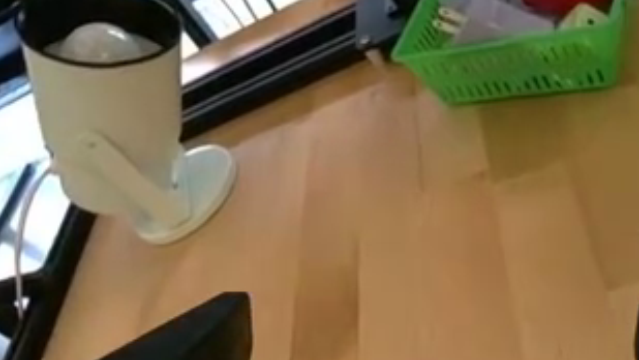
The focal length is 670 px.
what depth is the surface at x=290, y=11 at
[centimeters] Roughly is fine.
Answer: The surface at x=290, y=11 is at a depth of 73 cm.
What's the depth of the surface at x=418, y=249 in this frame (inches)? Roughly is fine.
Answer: The z-distance from the camera to the surface at x=418, y=249 is 16 in.
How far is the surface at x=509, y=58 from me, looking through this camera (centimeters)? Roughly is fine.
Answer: The camera is separated from the surface at x=509, y=58 by 42 cm.
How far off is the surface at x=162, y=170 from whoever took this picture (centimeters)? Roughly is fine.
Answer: The range from the camera to the surface at x=162, y=170 is 54 cm.
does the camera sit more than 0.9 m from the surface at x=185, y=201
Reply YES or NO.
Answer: NO
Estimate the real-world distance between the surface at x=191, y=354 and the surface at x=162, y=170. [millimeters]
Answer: The surface at x=162, y=170 lies at a distance from the surface at x=191, y=354 of about 472 mm.
